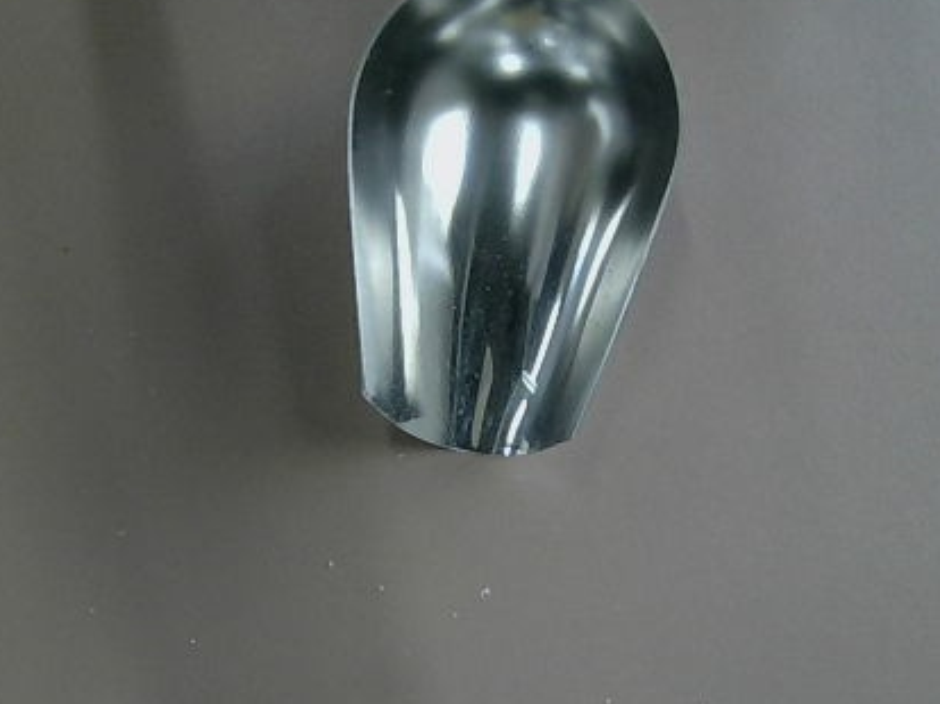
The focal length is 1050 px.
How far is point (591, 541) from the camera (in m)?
0.349
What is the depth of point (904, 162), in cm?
33.9
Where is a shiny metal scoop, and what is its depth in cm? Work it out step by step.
Position in the image: (516, 105)
Edges: (353, 191), (666, 191)
Span in pixels = 666 - 353 = 313 px
Physical span ≈ 9.4 cm
Distance = focal length × physical span / span in pixels = 1050 × 9.4 / 313 = 31.5 cm
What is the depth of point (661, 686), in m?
0.350
